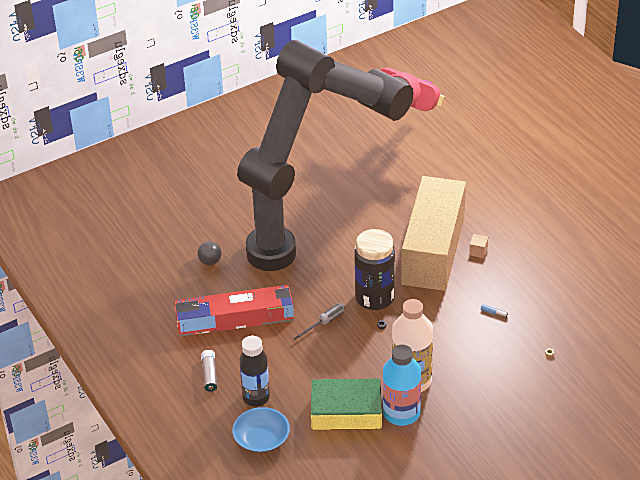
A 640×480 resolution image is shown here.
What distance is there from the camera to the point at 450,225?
2.779 metres

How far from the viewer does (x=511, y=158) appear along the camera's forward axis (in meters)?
3.019

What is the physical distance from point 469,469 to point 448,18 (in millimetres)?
1111

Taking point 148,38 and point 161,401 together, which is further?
point 148,38

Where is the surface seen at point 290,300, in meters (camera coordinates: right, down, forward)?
(-0.047, 0.096, 2.726)

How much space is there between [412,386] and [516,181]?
585 mm

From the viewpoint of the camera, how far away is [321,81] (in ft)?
8.771

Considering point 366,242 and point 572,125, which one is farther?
point 572,125

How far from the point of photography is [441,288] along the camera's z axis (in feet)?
9.131

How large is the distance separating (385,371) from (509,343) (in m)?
0.263

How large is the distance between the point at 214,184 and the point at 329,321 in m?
0.396

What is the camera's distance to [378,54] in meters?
3.246

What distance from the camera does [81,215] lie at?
9.650ft

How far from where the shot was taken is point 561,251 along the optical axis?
9.335 ft

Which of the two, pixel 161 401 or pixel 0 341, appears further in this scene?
pixel 0 341

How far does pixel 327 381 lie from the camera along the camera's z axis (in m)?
2.598

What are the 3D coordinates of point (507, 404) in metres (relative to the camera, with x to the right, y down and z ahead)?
(0.285, 0.250, 2.607)
